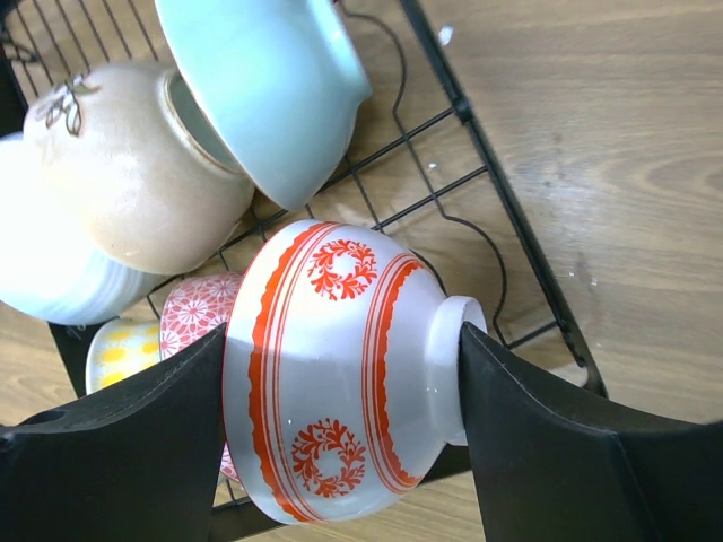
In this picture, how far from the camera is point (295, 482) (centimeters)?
Around 12.0 cm.

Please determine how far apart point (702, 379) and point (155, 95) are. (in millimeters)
Just about 308 mm.

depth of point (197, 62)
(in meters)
About 0.165 m from the camera.

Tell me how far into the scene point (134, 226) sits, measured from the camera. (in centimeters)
Point (134, 226) sits about 20.7 cm away.

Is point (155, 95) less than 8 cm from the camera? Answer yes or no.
No

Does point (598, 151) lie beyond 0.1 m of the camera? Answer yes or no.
Yes

